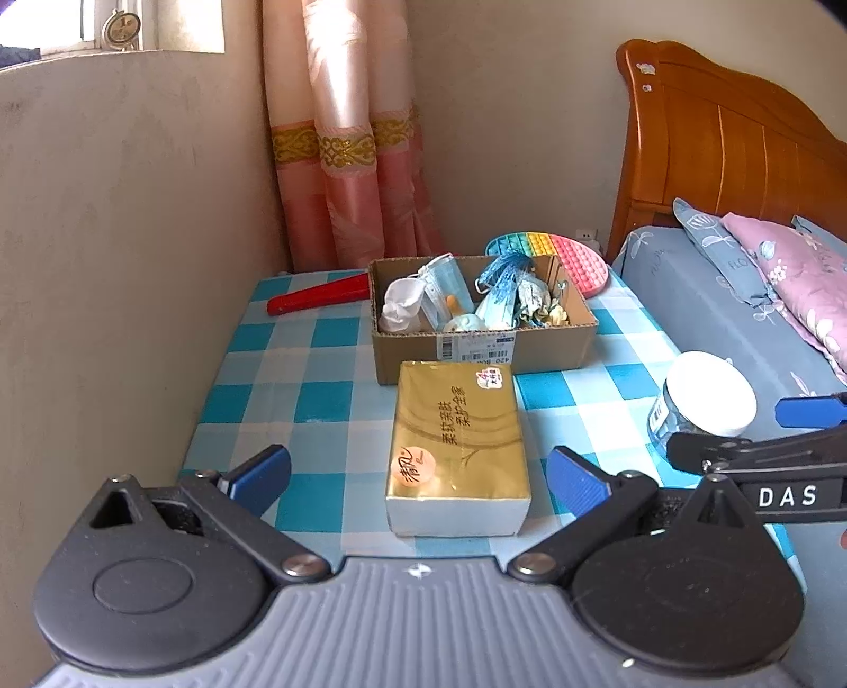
<question>Told to pick the object farther right in the photo, which should the robot choose: the white lid or the gold tissue pack?</question>
<answer>the white lid</answer>
<question>Should I advise someone starting from the gold tissue pack to search to the right in the image for the white lid?</question>
<answer>yes</answer>
